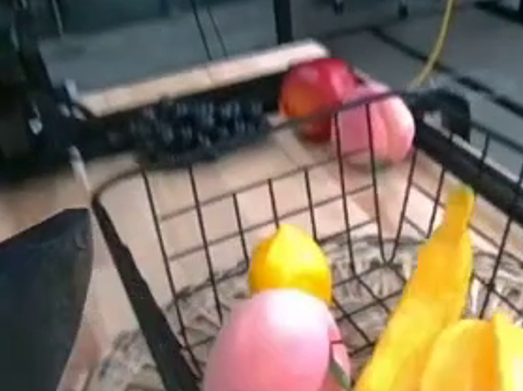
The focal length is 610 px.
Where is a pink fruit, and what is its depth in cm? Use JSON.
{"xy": [271, 388], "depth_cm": 28.5}
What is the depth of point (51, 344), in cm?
8.9
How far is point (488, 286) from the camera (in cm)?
40.4
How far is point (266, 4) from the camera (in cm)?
373.7
